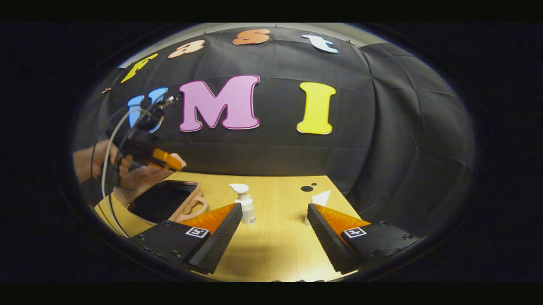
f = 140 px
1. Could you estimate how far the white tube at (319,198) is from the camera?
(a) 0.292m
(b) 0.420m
(a)
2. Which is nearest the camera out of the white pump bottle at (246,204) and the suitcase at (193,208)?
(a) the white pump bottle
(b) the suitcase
(a)
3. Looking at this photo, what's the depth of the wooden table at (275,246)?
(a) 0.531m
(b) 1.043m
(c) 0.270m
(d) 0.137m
(c)
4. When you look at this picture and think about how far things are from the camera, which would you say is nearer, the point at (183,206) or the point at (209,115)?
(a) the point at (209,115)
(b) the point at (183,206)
(b)
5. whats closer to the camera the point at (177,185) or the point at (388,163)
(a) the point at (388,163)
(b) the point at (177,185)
(b)
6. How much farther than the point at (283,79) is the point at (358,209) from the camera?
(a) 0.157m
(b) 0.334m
(a)
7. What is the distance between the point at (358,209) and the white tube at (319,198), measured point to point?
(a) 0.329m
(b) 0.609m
(b)
